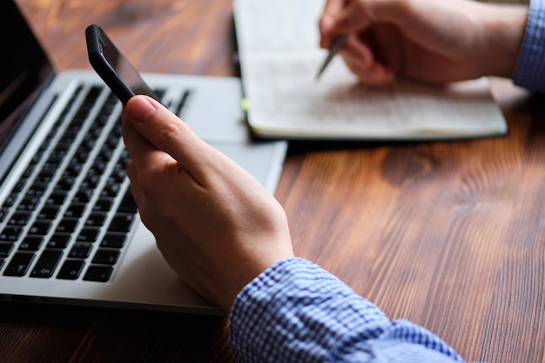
[request] depth of the pen
[reply] 83.0 centimeters
